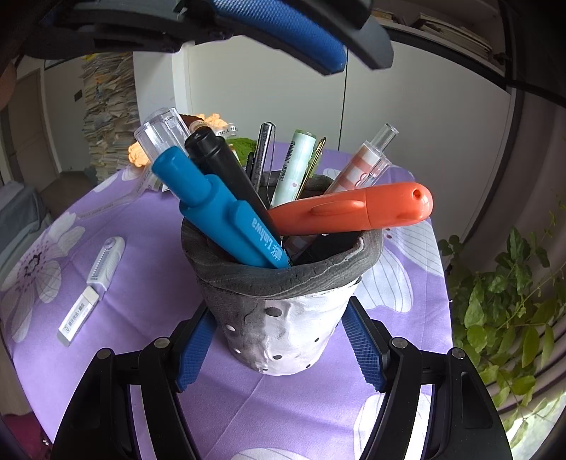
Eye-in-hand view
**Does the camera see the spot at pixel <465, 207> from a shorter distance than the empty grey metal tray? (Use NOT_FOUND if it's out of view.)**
NOT_FOUND

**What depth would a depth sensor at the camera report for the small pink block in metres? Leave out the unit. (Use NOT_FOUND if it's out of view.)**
NOT_FOUND

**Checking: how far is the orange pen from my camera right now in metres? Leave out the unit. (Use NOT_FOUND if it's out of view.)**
0.058

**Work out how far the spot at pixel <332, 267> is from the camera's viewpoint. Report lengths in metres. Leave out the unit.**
0.056

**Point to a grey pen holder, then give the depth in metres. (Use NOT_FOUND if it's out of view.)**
<301, 283>, 0.053 metres

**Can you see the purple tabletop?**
Yep.

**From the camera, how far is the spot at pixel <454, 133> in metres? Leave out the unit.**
0.412

